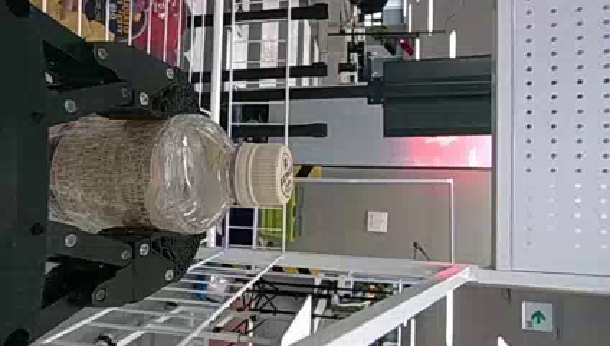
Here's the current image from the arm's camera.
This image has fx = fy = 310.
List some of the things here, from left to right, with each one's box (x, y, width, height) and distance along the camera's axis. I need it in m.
red snack package: [132, 0, 54, 65]; 0.412 m
white perforated panel: [512, 0, 98, 275]; 0.338 m
green exit sign: [522, 301, 32, 32]; 2.514 m

